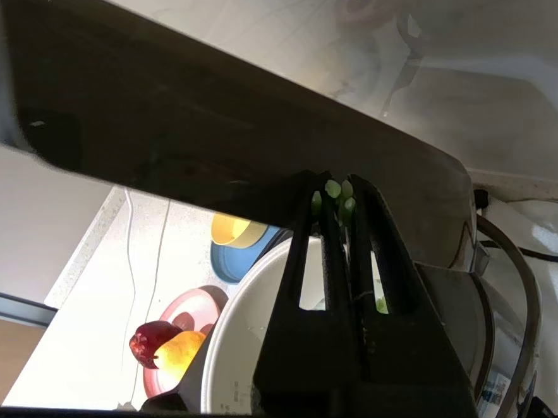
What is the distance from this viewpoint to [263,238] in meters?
0.65

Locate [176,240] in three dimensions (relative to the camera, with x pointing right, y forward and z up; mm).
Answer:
(-214, 871, -67)

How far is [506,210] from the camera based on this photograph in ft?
1.49

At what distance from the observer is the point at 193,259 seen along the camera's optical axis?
31.15 inches

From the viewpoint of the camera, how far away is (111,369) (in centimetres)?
81.9

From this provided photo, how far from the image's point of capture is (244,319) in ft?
1.31

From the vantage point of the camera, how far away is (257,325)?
405 mm

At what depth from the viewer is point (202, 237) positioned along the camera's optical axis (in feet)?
2.63

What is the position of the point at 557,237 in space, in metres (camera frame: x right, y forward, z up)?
(0.292, 0.411, -0.030)

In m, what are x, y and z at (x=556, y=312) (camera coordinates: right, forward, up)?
(0.274, 0.386, -0.102)

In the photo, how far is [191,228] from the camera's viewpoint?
2.790 feet

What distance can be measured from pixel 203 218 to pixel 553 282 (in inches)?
24.19

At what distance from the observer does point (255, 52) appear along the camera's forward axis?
421 mm
